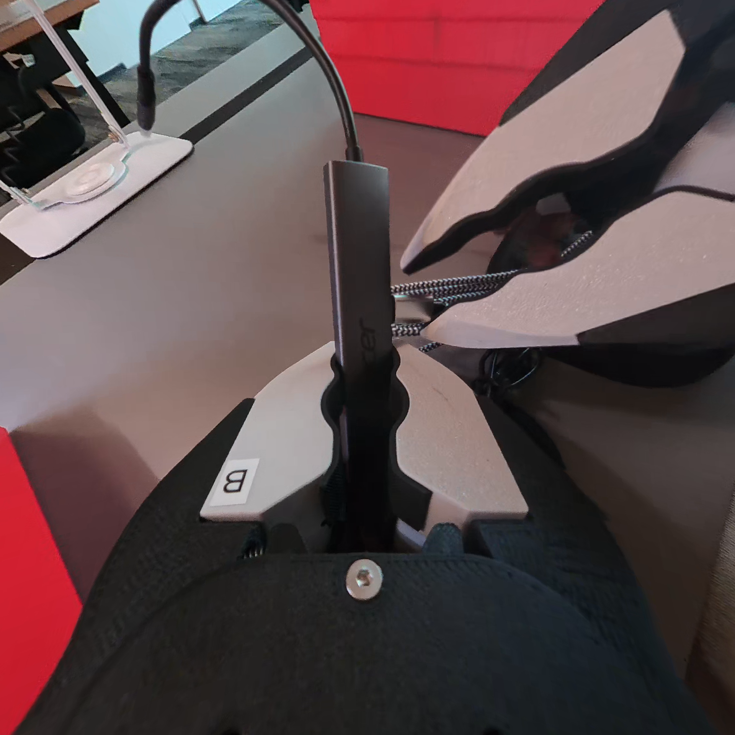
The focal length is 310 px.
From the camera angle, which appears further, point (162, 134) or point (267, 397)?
point (162, 134)

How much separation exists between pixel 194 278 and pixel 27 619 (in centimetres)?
22.8

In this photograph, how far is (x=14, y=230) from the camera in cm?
36.7

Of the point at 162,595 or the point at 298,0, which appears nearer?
the point at 162,595

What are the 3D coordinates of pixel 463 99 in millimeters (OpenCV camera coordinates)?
(83, -232, 268)

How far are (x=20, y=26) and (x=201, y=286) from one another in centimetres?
154.7

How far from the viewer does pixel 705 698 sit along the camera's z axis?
105mm

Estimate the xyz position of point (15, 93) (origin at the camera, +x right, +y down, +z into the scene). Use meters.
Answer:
(-1.189, -0.923, 1.041)

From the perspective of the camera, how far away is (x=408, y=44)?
0.855 feet

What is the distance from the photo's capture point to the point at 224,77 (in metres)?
0.50

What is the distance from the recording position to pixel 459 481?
69mm

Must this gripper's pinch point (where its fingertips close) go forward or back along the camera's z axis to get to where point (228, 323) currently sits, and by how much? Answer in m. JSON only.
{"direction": "forward", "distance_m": 0.089}

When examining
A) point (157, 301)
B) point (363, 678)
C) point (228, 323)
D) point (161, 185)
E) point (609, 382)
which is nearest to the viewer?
point (363, 678)

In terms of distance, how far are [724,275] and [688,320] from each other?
0.01 m

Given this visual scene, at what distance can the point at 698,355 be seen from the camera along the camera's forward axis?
0.14 m

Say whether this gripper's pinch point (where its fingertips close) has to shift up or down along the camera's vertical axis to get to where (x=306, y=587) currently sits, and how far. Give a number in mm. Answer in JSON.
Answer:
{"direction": "down", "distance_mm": 44}

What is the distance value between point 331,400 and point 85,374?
245mm

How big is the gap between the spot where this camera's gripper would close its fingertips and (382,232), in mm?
53

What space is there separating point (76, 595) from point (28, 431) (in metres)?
0.13

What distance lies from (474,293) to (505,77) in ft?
0.72

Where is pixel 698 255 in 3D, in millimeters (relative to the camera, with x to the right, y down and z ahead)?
(78, -27, 73)

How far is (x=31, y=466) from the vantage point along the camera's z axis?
202mm

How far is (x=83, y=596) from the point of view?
0.16m

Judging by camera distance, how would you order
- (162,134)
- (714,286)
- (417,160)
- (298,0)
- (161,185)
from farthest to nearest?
(298,0)
(162,134)
(161,185)
(417,160)
(714,286)

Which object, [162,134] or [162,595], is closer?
[162,595]

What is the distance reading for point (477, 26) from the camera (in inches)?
8.72

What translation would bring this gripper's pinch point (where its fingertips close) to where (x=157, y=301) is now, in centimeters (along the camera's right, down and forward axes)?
(-17.6, -4.6, 11.7)
